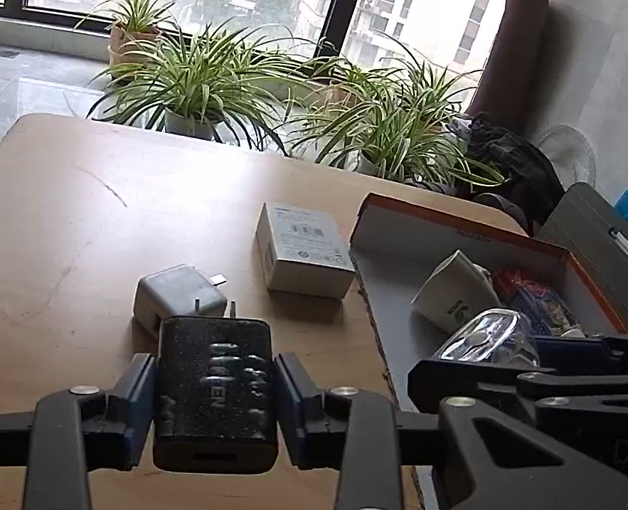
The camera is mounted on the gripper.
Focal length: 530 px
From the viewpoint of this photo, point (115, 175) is 15.1 in away.
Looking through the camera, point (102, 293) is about 11.1 in away.
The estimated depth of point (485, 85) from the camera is 64.3 in.
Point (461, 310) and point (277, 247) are 4.9 in apart.
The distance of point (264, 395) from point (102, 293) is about 7.4 in.
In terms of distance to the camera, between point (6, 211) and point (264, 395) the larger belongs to point (6, 211).
